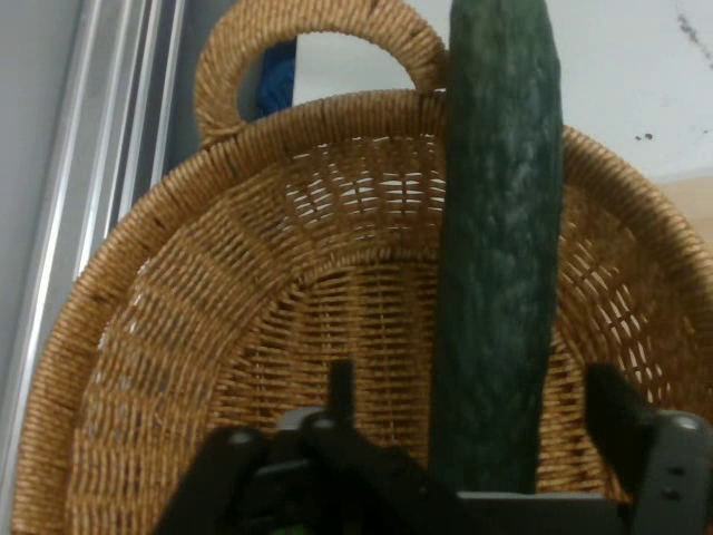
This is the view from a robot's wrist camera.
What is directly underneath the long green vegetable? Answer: The woven basket is underneath it.
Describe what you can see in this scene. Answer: A long dark green cucumber is held over a round, woven brown basket with a looped handle. Black gripper parts are visible along the bottom edge. A pale surface with a few dark marks and some silvery metal rails can be seen around the basket.
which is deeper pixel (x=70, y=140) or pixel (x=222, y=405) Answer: pixel (x=70, y=140)
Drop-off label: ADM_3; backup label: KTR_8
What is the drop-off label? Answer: The drop-off label is ADM_3.
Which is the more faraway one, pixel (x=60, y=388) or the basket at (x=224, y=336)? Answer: the basket at (x=224, y=336)
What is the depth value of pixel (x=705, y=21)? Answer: 13.7 inches
